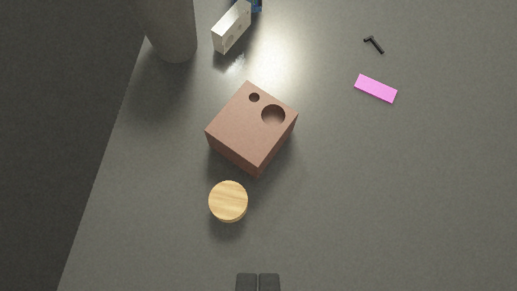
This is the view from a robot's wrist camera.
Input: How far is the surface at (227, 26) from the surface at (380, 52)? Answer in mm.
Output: 273 millimetres.
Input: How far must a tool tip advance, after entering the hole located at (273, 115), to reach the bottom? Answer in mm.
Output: 17 millimetres.
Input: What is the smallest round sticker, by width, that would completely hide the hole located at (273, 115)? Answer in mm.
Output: 34 millimetres.
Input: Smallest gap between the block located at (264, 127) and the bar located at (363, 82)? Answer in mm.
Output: 133 millimetres.
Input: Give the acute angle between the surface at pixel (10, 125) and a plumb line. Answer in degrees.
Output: 0 degrees.
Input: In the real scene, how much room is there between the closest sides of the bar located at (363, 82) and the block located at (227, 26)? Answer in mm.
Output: 216 millimetres.
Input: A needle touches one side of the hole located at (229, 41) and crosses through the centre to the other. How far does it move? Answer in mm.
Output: 24 millimetres.
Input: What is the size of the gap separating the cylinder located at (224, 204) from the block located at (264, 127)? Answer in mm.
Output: 26 millimetres.
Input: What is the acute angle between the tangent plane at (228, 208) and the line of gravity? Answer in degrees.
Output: 90 degrees.
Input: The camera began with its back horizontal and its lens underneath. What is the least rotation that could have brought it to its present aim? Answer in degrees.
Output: 20 degrees.
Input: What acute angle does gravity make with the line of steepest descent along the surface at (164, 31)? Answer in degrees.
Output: 5 degrees.
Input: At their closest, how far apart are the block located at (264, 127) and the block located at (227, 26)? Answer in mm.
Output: 97 millimetres.
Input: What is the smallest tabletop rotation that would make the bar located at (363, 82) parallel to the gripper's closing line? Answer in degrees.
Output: 27 degrees.
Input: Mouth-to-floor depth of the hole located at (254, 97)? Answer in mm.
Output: 11 millimetres.
